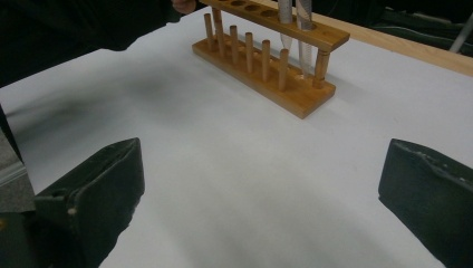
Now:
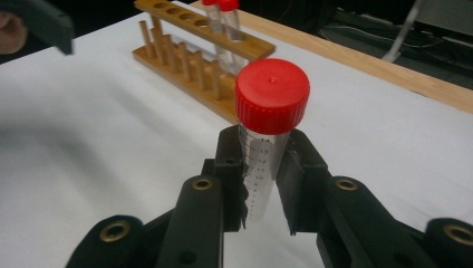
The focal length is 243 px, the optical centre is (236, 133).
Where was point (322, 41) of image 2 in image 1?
[385, 36]
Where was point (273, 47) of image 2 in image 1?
[348, 35]
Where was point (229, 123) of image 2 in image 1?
[294, 115]
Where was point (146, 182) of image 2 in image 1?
[214, 168]
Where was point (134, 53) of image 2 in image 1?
[194, 46]
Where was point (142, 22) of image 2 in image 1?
[206, 15]
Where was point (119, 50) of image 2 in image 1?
[179, 45]
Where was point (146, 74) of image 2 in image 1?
[206, 66]
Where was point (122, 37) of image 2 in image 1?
[180, 33]
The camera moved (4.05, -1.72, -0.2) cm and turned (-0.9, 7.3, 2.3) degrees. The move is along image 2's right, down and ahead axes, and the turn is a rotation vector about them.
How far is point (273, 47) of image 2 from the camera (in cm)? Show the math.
Same point in image 1: (348, 35)
Lens distortion: small
Without the rotation = (348, 35) rotated by (0.9, -7.3, -2.3) degrees = (309, 32)
Disparity in x = 309 - 273 = 36 px
Pixels from centre = 309 - 236 = 73 px
Depth = (focal length * move right - pixels from centre * move ahead) / disparity = (243 * 4.05 - 73 * (-0.2)) / 36 = (984.15 - (-14.6)) / 36 = 998.75 / 36 = 27.7 cm
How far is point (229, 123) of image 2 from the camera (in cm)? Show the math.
Same point in image 1: (294, 115)
Lens distortion: small
Without the rotation = (294, 115) rotated by (0.9, -7.3, -2.3) degrees = (261, 110)
Disparity in x = 261 - 229 = 32 px
Pixels from centre = 261 - 236 = 25 px
Depth = (focal length * move right - pixels from centre * move ahead) / disparity = (243 * 4.05 - 25 * (-0.2)) / 32 = (984.15 - (-5)) / 32 = 989.15 / 32 = 30.9 cm
